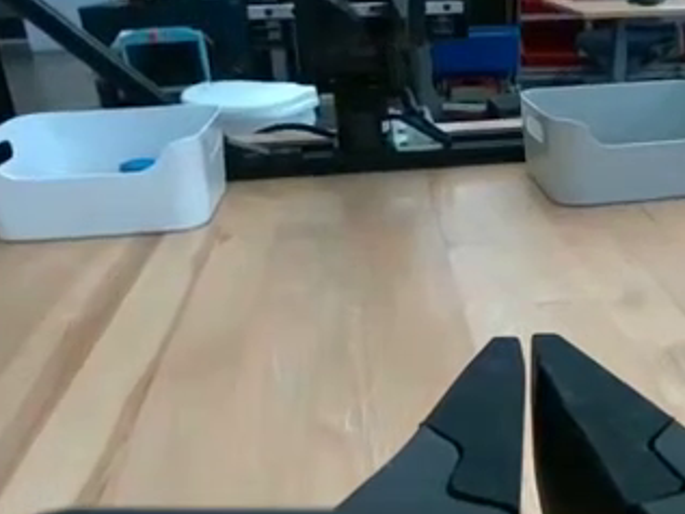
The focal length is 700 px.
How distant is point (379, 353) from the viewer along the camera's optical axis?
1.398 ft

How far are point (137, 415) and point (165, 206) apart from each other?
0.26m

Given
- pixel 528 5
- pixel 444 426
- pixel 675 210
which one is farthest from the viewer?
pixel 528 5

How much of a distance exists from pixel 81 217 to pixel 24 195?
44 millimetres

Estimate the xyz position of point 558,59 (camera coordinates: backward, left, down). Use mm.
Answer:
(-4262, -1368, -1253)

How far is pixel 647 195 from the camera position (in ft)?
1.98

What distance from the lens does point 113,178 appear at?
60.3cm

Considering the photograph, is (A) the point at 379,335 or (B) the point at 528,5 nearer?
(A) the point at 379,335

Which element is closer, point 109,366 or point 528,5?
point 109,366

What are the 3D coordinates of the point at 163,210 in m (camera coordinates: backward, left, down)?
(-0.620, 0.147, -0.039)

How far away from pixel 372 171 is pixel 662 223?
1.013 feet

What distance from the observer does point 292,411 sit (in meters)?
0.39

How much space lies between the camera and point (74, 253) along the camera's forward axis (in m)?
0.61

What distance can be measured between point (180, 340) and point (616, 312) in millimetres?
282

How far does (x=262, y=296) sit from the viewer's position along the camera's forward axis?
51.0 centimetres

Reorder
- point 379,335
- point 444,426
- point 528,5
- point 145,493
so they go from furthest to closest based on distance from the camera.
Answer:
1. point 528,5
2. point 379,335
3. point 145,493
4. point 444,426

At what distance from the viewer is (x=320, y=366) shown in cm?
42.1

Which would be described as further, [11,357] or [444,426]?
[11,357]

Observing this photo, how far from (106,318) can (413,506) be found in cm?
47.3

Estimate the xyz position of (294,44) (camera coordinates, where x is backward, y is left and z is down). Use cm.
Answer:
(-57.5, 3.6, -17.2)

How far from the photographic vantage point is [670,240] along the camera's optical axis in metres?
0.53

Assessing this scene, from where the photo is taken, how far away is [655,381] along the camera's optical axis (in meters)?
0.37

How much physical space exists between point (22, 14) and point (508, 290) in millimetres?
525
